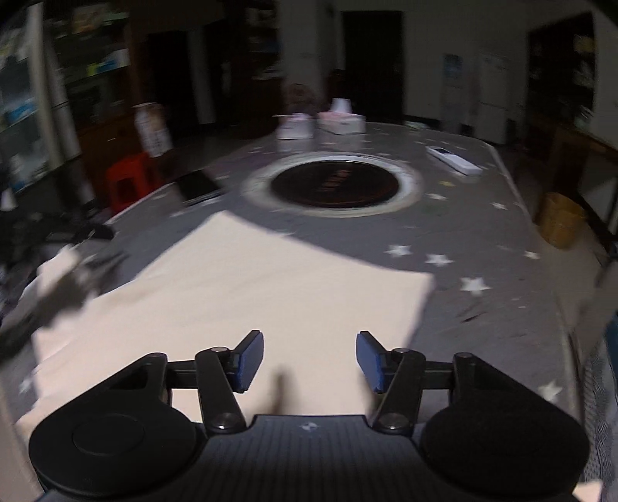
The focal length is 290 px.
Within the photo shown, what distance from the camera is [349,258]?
301 mm

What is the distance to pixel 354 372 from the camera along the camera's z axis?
190mm

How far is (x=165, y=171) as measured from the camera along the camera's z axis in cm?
204.5

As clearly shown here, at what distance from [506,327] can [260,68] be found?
13.507 ft

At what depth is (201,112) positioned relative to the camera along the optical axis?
419.8cm

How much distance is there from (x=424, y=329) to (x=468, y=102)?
4697 millimetres

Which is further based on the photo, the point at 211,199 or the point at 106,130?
the point at 106,130

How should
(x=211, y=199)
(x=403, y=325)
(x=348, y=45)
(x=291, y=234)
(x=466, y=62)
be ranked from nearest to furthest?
(x=403, y=325), (x=291, y=234), (x=211, y=199), (x=466, y=62), (x=348, y=45)

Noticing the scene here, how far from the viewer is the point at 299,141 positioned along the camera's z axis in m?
0.720

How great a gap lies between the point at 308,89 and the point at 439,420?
435.8 centimetres

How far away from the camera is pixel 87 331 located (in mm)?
223

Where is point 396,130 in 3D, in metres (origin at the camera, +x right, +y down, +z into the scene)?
(0.279, -0.435, 0.806)

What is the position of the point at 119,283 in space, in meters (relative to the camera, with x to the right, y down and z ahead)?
(-0.229, 0.019, 0.292)

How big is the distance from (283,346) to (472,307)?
177 mm

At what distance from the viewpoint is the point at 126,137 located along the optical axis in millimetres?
1720

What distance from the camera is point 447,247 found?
0.310m

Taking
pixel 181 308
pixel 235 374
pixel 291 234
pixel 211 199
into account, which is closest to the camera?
pixel 235 374

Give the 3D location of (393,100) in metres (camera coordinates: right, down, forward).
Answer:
(1.352, -2.670, 3.888)

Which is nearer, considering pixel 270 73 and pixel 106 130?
pixel 106 130

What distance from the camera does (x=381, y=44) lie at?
339.2cm

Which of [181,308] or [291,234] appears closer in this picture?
[181,308]

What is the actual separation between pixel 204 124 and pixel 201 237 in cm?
495.5

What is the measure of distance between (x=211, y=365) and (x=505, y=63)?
15.411 feet
